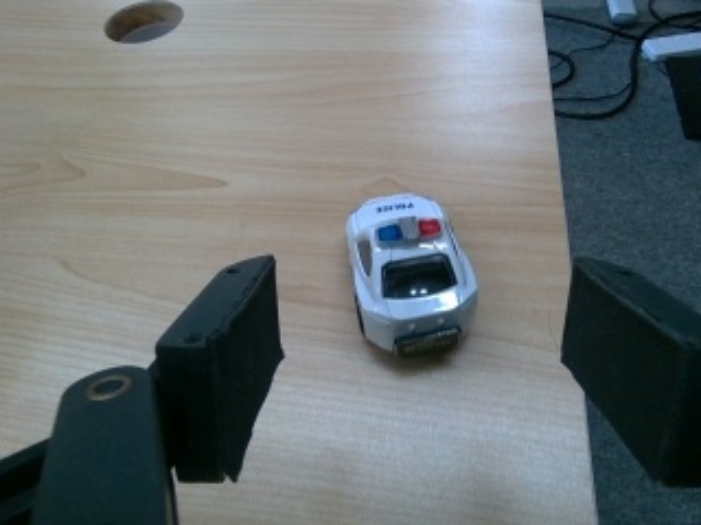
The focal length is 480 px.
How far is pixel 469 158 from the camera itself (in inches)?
8.60

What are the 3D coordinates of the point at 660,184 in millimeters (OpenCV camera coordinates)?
(662, -166, 971)

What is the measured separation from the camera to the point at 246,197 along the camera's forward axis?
0.217 m

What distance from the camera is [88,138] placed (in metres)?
0.249

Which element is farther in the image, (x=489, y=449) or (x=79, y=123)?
(x=79, y=123)

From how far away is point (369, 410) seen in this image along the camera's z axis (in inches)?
6.24

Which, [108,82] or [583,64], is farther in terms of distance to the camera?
[583,64]

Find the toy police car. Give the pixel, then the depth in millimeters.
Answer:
(410,272), 151 millimeters

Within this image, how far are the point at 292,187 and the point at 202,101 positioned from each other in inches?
3.30

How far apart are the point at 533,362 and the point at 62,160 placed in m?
0.236

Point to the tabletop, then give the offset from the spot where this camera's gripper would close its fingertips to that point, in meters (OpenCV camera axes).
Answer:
[248, 143], offset (-0.065, -0.065, 0.125)

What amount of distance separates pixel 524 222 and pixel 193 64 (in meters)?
0.207

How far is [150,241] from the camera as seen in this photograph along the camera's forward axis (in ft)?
0.682

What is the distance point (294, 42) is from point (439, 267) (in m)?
0.196

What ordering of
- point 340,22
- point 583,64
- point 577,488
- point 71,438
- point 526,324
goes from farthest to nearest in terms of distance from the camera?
point 583,64
point 340,22
point 526,324
point 577,488
point 71,438

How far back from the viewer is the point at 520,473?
0.143 meters

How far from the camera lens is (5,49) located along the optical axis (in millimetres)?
303

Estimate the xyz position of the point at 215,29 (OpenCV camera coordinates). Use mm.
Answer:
(-82, -144, 297)

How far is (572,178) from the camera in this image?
39.60 inches
